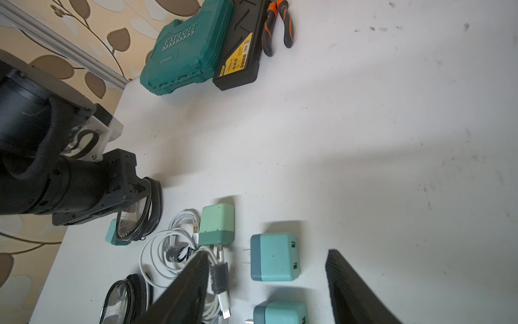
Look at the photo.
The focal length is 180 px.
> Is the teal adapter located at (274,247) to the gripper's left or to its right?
Right.
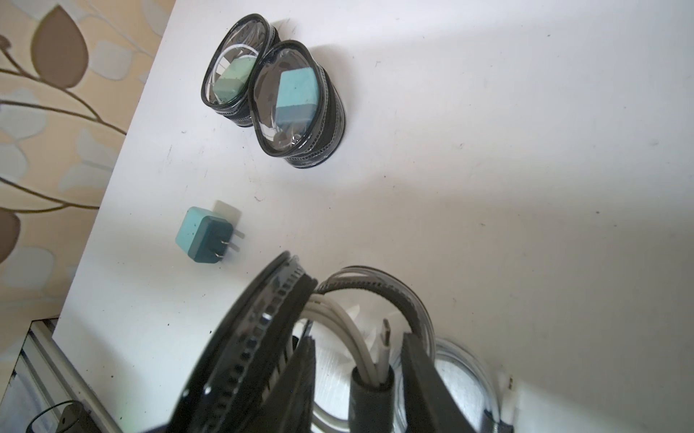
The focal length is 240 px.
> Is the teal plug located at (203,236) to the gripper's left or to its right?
Left.
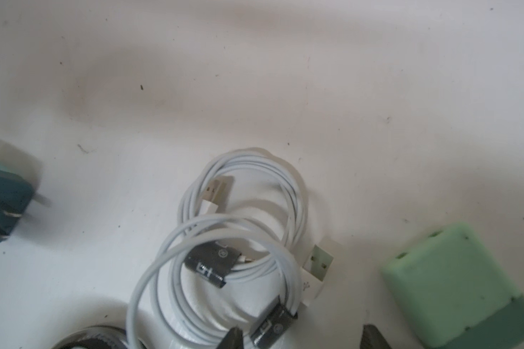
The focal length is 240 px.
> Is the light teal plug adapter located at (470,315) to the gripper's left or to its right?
Right.
